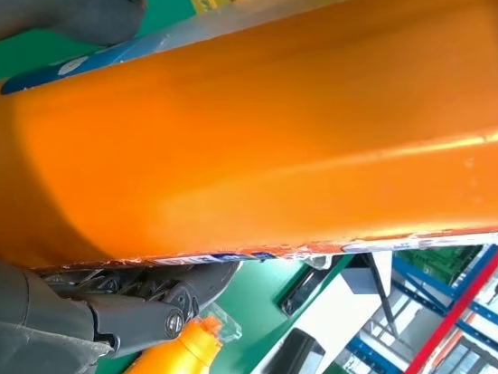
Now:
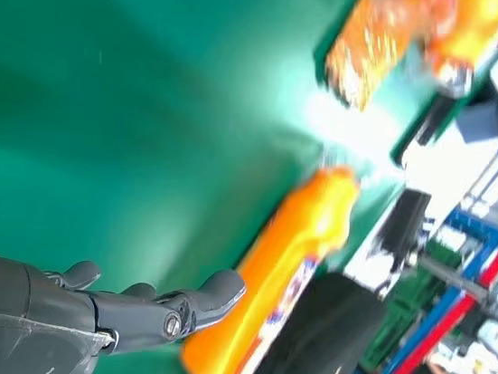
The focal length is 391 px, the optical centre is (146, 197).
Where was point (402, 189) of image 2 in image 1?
[291, 328]
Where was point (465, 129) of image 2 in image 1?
[351, 282]
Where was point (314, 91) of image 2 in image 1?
hidden
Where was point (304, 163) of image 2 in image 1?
hidden
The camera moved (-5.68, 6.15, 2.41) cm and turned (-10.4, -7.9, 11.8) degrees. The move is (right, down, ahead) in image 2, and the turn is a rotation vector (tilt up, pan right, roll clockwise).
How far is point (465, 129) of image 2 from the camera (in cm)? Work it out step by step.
Match in image 1: (351, 282)
Lens distortion: too large to triangulate
Estimated depth ~ 69.3 cm
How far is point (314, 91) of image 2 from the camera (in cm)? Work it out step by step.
Match in image 1: hidden, so can't triangulate
Estimated depth ~ 35.1 cm
